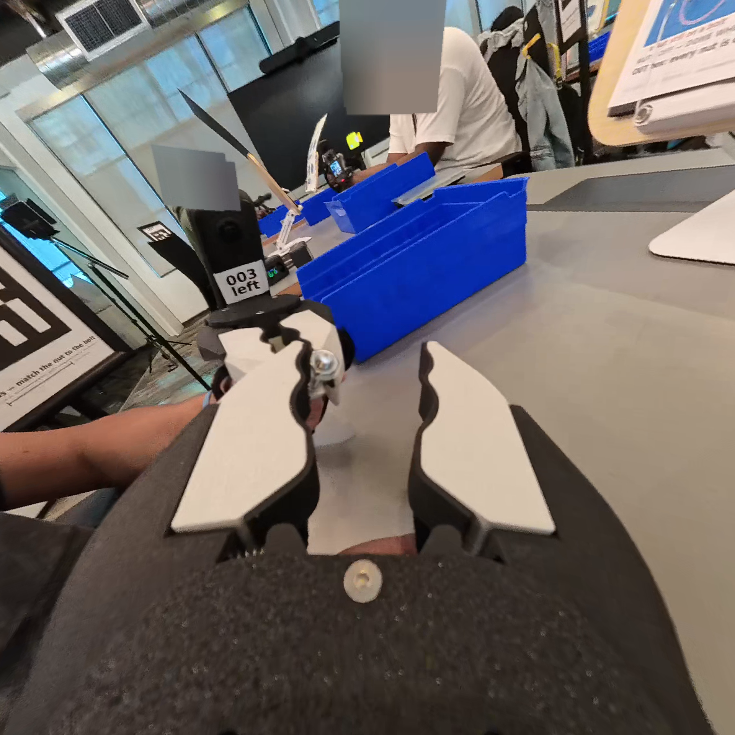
As the crow flies, the surface at column 549, row 58 to the surface at column 718, row 678 is 1.531 m.
As the crow flies, the surface at column 91, row 523 to the surface at column 716, row 551 is 0.593 m.
As the crow flies, the surface at column 490, row 245 to the surface at column 221, row 402 is 0.384 m.
For the surface at column 549, row 58 versus the surface at column 221, row 402, the deeper object is the surface at column 549, row 58.
Seen from the camera, the surface at column 490, row 245 lies at a depth of 0.381 m.
The camera's distance to the surface at column 716, row 551 comes out to 0.143 m.
The surface at column 264, row 145 sits 3.254 m from the camera.
The estimated depth of the surface at column 91, row 523 from the camera is 0.401 m.
